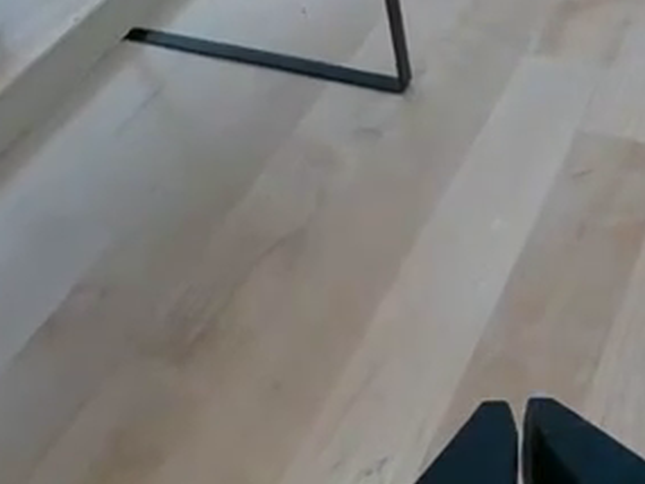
- Estimate depth: pixel (467, 437). Give it in inches.
- Roughly 3.4 inches from the viewpoint.
- What distance separates pixel (551, 211) from the camera in inches?
- Looks like 12.7 inches.
- How much distance separates the camera from pixel (166, 374) in inches?
- Somewhere near 12.4 inches.
